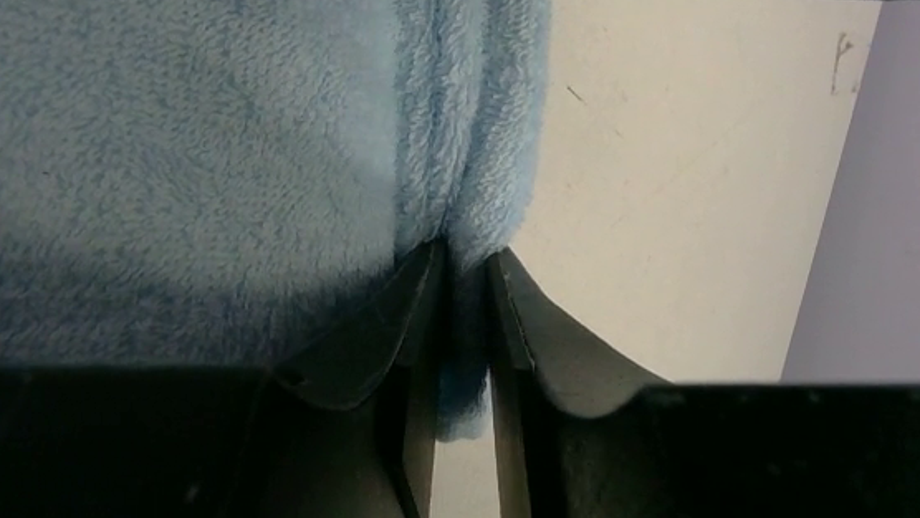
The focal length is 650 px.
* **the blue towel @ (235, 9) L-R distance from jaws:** 3.7 cm left
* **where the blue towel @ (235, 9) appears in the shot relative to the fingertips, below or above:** above
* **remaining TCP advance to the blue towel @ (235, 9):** 1.0 cm
